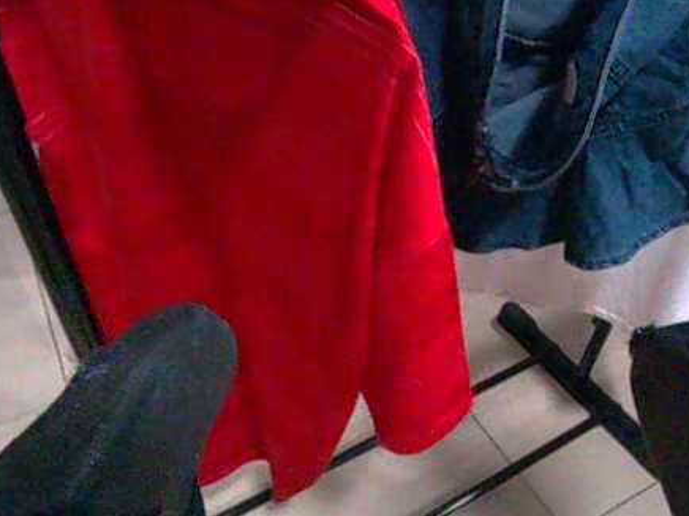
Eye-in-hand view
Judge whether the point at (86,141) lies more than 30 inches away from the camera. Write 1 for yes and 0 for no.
0

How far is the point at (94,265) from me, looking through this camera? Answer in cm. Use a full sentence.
The point at (94,265) has a depth from the camera of 44.4 centimetres.

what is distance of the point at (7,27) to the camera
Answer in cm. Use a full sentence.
The distance between the lens and the point at (7,27) is 35.0 centimetres.

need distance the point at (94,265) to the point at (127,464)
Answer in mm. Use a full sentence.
In the real scene, the point at (94,265) and the point at (127,464) are separated by 406 millimetres, point to point.

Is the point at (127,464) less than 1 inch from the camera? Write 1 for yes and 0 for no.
0

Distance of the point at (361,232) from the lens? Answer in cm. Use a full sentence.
The distance from the camera to the point at (361,232) is 34.1 centimetres.

